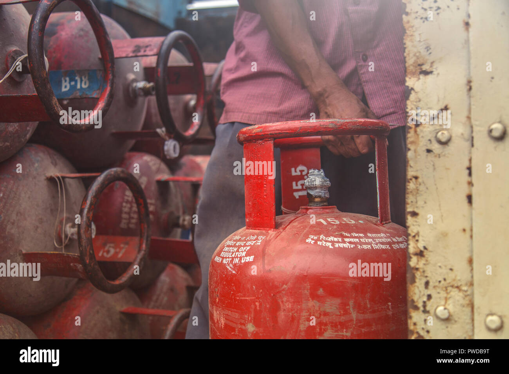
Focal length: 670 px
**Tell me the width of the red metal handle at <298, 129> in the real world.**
about 9.1 inches

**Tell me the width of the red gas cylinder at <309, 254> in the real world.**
about 12.8 inches

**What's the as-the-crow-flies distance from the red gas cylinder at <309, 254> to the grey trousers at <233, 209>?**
about 14.7 inches

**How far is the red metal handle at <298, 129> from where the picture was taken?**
about 40.8 inches

